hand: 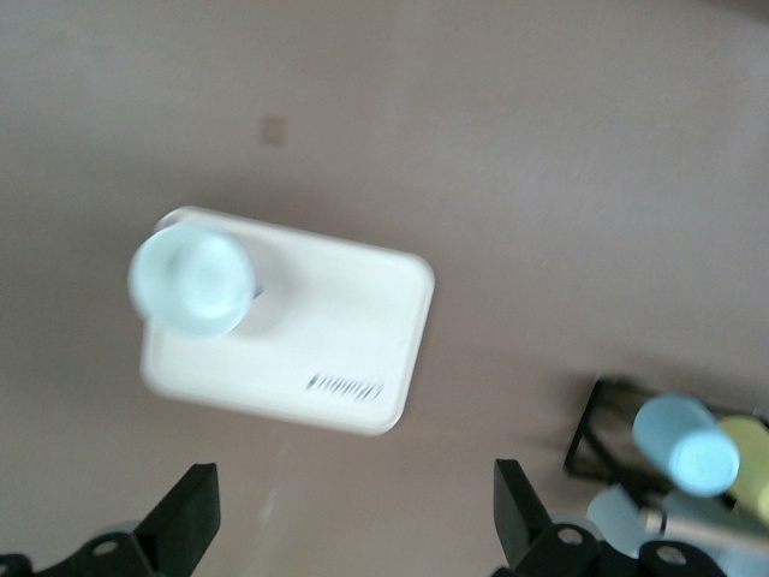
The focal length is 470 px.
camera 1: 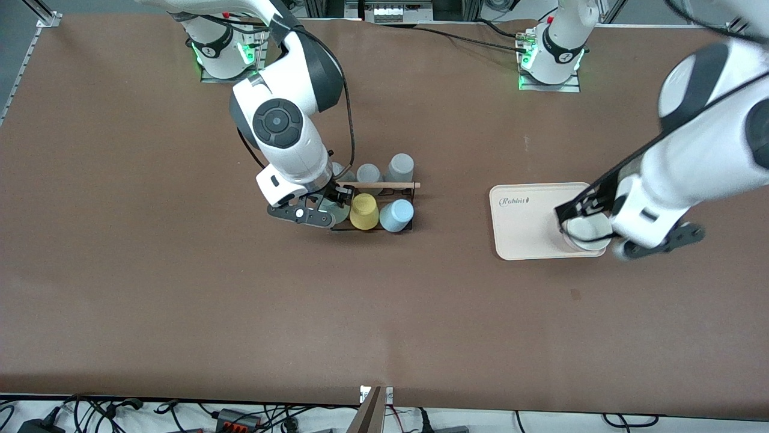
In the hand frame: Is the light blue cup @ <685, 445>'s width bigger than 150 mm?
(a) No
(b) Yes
a
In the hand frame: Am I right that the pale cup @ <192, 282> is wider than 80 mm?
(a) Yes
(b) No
a
